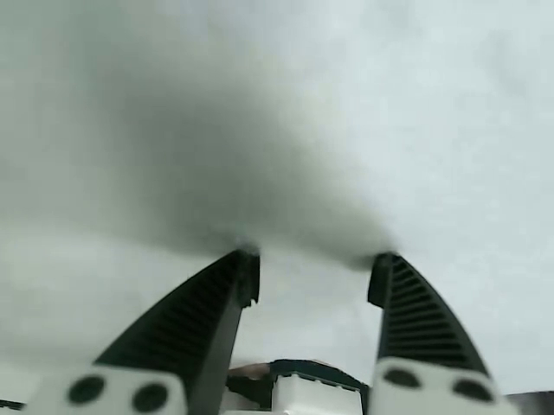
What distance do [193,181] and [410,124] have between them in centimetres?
6.0

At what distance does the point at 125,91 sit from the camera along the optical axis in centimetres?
9.0

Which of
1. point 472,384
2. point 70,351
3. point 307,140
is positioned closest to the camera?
point 472,384

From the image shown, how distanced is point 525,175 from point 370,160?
4.3 centimetres

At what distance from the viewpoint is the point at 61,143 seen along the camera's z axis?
103 mm

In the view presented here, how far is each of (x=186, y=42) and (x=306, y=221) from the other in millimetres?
66

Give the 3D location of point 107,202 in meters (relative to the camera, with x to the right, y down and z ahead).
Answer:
(-0.051, 0.000, 0.121)

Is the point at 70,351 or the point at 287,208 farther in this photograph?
the point at 70,351

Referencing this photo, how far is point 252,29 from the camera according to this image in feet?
0.259

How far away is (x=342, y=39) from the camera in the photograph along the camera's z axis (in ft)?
0.264

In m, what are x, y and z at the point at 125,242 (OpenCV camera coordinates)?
(-0.052, 0.014, 0.137)

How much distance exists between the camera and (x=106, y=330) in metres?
0.199

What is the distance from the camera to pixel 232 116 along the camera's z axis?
0.311ft

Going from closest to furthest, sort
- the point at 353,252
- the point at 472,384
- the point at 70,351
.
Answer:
the point at 472,384 → the point at 353,252 → the point at 70,351

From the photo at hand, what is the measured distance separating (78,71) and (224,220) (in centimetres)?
5.9

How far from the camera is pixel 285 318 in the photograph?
0.182 metres

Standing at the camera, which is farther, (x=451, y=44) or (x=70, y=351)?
(x=70, y=351)

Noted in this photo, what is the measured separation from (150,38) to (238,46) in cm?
1.8

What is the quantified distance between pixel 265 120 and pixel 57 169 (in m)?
0.061

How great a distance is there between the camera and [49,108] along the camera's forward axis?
0.310 ft

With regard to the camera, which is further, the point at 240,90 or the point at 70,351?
the point at 70,351

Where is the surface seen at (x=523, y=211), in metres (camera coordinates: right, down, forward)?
(0.076, 0.003, 0.119)

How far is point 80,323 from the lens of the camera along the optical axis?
193mm
